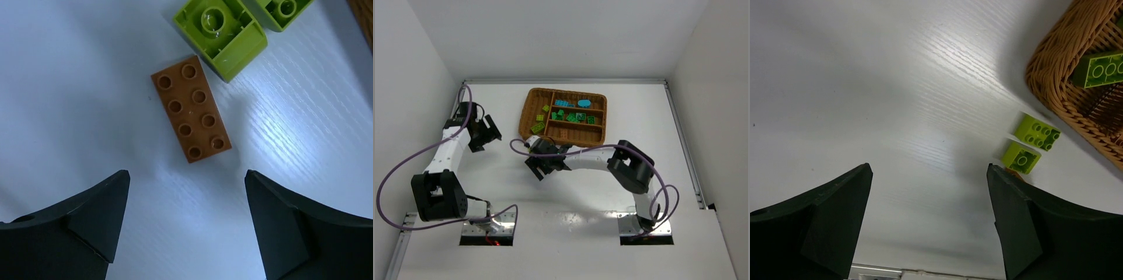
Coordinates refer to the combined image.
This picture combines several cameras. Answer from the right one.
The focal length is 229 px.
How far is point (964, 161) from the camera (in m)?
0.295
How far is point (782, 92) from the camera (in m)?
0.212
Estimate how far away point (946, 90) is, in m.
0.247
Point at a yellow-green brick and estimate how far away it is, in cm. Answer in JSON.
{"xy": [1099, 69], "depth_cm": 24.3}
